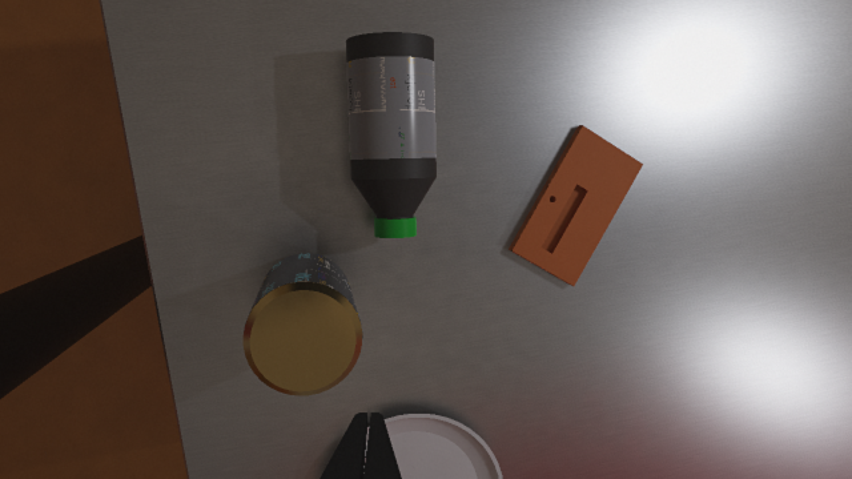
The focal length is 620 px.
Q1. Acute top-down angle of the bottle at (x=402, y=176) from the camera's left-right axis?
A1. 89 deg

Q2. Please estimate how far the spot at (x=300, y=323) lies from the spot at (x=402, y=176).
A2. 12.1 centimeters

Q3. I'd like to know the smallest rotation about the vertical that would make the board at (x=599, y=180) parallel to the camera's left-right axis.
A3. 60 deg

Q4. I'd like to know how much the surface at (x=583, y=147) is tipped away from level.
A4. 0 deg

